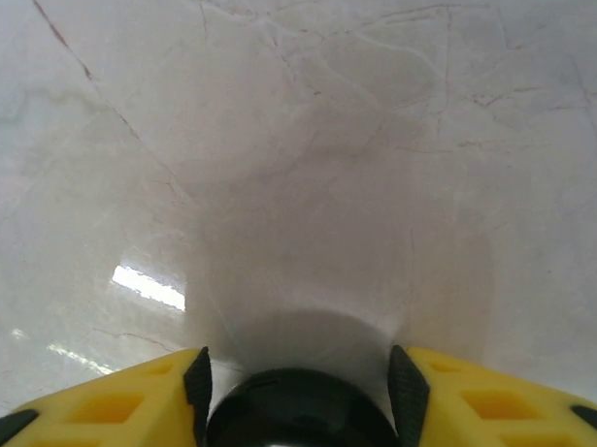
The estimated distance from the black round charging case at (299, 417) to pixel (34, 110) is 86 mm.
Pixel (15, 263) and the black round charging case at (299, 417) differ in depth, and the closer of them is the black round charging case at (299, 417).
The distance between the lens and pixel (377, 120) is 74 mm.
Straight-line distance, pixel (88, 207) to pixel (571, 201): 103 mm.
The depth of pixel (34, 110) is 82 mm.
